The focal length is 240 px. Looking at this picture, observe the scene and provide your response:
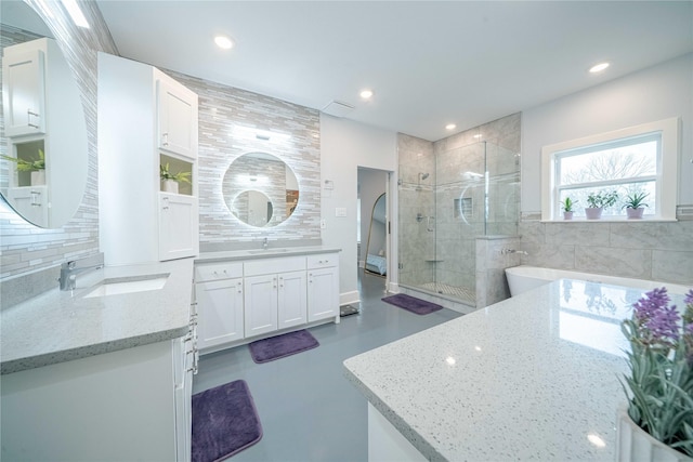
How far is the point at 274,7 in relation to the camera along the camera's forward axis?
66.5 inches

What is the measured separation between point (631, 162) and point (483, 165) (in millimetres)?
1415

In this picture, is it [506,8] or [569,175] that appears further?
[569,175]

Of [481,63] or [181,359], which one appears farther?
[481,63]

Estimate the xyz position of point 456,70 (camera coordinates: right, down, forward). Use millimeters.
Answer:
(1110, -1619, 2398)

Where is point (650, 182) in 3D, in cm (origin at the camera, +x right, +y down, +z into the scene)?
(309, -50, 242)

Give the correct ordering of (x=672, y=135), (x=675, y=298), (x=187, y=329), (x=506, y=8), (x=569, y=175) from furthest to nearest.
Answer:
(x=569, y=175), (x=672, y=135), (x=506, y=8), (x=675, y=298), (x=187, y=329)

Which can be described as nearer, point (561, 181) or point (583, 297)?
point (583, 297)

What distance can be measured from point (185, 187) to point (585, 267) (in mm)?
4459

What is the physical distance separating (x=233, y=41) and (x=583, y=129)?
149 inches

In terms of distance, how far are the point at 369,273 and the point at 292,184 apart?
10.9 feet

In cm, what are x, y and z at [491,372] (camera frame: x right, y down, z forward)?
(37, 36, 60)

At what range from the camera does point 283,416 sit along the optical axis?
152 cm

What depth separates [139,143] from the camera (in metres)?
1.89

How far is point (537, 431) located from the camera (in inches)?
16.9

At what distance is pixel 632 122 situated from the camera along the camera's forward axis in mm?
2447

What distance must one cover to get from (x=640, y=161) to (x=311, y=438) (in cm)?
395

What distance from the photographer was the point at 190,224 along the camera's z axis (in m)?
2.23

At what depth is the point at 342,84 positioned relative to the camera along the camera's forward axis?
2.62 metres

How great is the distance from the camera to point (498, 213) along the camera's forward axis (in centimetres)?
339

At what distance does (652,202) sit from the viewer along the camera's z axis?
240 cm

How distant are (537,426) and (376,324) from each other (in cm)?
250

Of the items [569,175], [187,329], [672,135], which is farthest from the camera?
[569,175]
